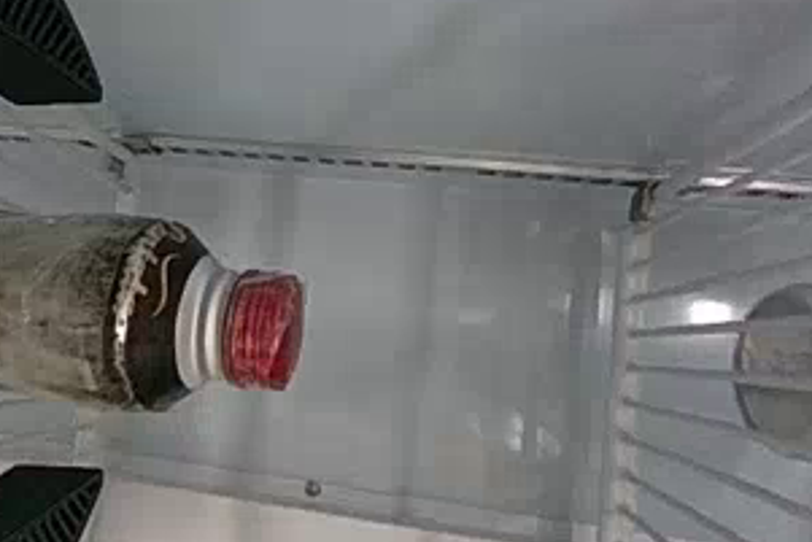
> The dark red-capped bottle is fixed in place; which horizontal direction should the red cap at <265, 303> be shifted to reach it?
left
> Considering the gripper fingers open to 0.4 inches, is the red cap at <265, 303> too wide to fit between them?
yes
